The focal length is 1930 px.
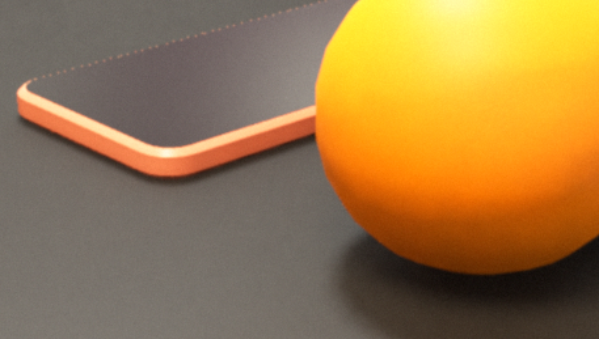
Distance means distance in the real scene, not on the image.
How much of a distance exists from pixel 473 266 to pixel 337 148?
0.039 meters

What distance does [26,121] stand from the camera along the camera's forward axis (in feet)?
1.711

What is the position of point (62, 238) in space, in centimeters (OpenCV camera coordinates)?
(-5.5, 1.6, 45.2)

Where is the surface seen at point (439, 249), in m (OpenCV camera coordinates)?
(0.030, 0.017, 0.413)

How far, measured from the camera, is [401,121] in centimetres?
40.1

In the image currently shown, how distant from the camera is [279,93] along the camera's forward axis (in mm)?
520

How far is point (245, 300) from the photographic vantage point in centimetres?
42.3

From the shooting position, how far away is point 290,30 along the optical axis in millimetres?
569

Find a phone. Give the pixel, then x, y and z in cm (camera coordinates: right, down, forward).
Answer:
(195, 94), at (-2.8, -2.0, 51.8)

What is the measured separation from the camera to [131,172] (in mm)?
489

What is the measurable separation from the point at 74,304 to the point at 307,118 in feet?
0.361

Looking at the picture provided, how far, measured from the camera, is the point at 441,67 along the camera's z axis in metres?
0.398

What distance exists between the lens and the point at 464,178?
1.310 ft
